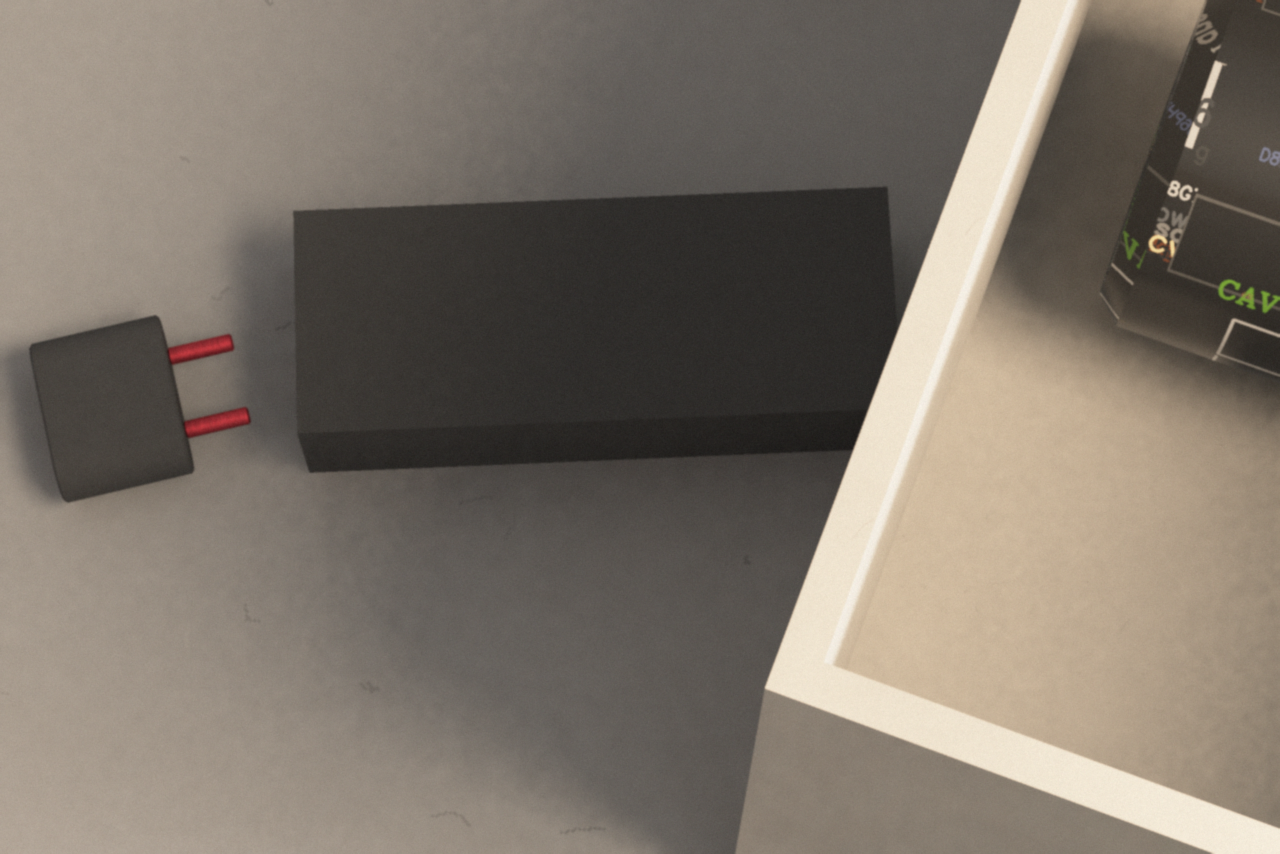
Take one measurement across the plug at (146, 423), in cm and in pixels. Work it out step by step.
Real span ~ 3.9 cm
Opposite edges: (123, 322), (160, 480)
Apparent span = sqrt((160 - 123)**2 + (480 - 322)**2) = 162 px
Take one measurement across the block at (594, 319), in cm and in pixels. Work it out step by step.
Real span ~ 6.3 cm
Opposite edges: (590, 199), (600, 460)
Apparent span = sqrt((600 - 590)**2 + (460 - 199)**2) = 261 px
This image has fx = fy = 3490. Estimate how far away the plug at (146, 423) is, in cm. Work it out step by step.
Depth = focal length * real span / apparent span = 3490 * 3.9 / 162 = 84.0 cm
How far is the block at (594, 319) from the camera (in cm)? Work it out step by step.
Depth = focal length * real span / apparent span = 3490 * 6.3 / 261 = 84.2 cm
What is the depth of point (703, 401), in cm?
81.3
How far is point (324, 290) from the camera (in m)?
0.821
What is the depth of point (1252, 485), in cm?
83.9
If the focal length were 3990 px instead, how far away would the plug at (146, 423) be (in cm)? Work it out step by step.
Depth = focal length * real span / apparent span = 3990 * 3.9 / 162 = 96.1 cm
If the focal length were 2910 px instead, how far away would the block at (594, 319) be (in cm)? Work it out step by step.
Depth = focal length * real span / apparent span = 2910 * 6.3 / 261 = 70.2 cm
